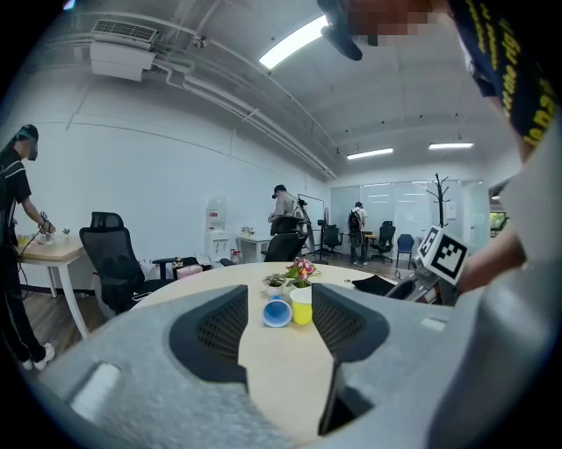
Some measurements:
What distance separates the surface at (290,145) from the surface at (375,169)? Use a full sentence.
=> The surface at (290,145) and the surface at (375,169) sit about 3.07 m from each other.
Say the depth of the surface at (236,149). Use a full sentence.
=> Measured from the camera, the surface at (236,149) is 2.20 m away.
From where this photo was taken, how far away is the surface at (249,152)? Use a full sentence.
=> The distance between the lens and the surface at (249,152) is 2.42 m.
